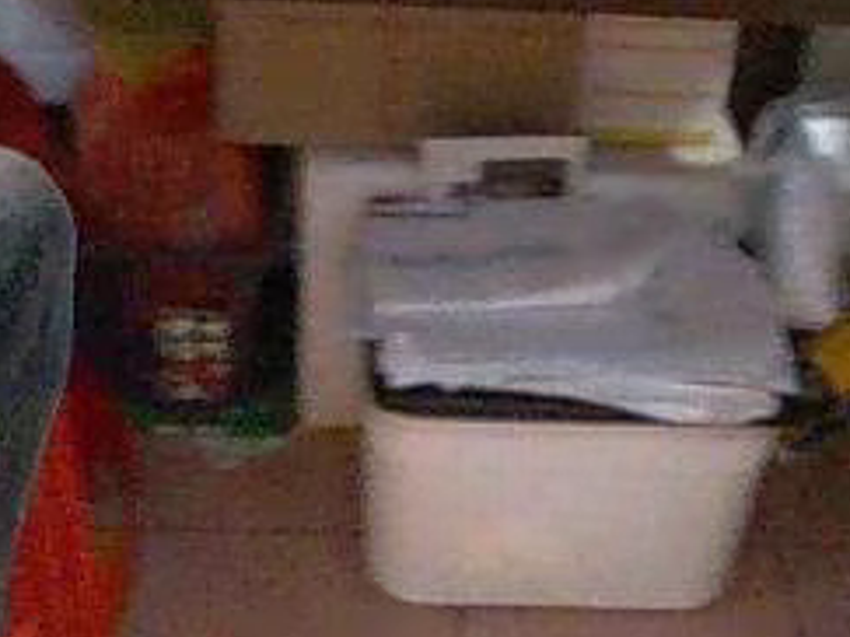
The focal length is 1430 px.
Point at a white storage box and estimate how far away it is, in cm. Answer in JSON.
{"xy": [505, 484], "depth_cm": 104.2}
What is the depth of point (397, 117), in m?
1.154
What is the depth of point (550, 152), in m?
1.125
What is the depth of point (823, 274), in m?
1.132
